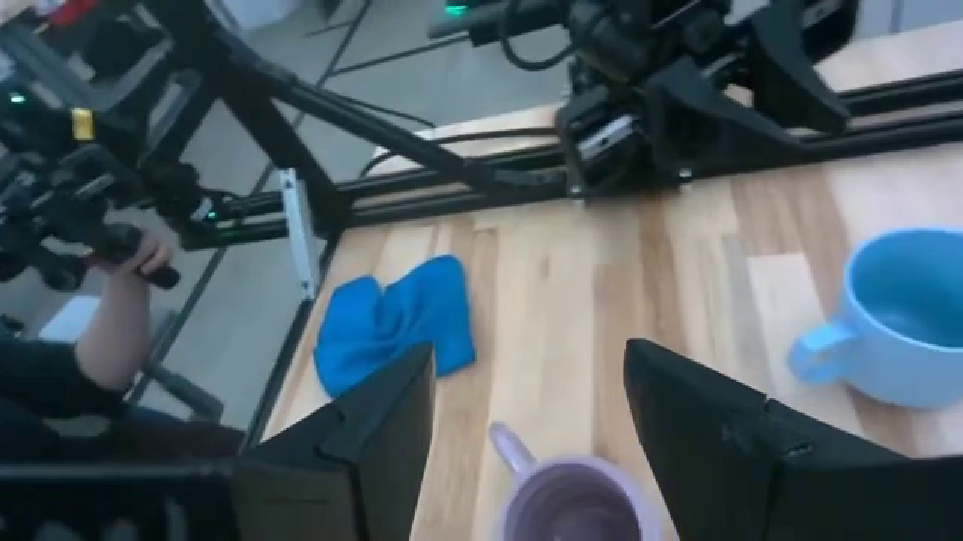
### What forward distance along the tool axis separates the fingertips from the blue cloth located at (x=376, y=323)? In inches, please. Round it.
13 in

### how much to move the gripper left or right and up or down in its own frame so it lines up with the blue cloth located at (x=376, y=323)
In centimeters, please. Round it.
12 cm left; 16 cm down

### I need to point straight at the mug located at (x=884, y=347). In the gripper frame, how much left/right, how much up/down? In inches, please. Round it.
9 in right; 3 in down

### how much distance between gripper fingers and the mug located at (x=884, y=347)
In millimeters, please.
280 mm

